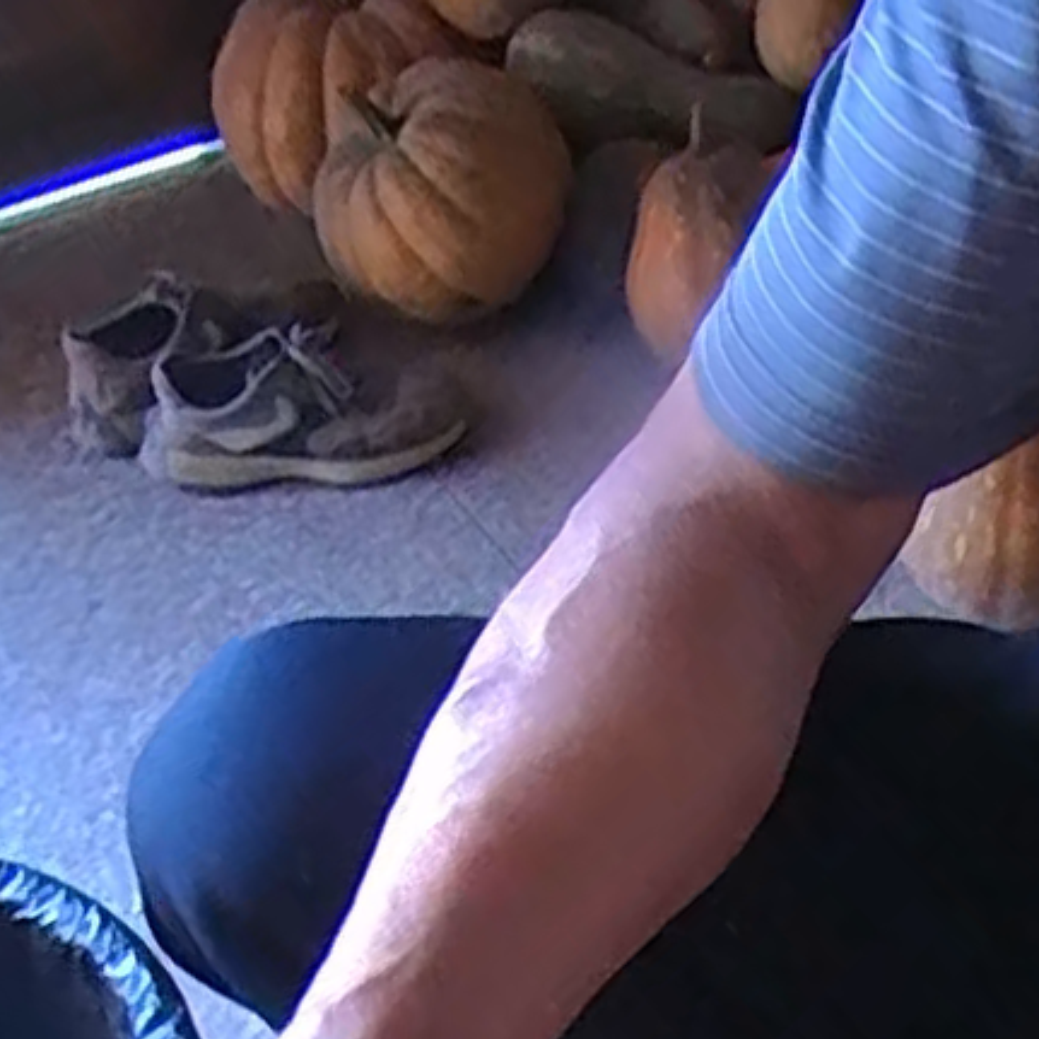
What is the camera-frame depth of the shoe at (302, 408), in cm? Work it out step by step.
Edges: (146, 422), (465, 410)
Physical span across the view ≈ 25.5 cm
Span in the image = √((465 - 146)² + (422 - 410)²) = 319 px
Focal length ≈ 1410 px
Depth = focal length · physical span / span in the image = 1410 · 25.5 / 319 = 112.7 cm
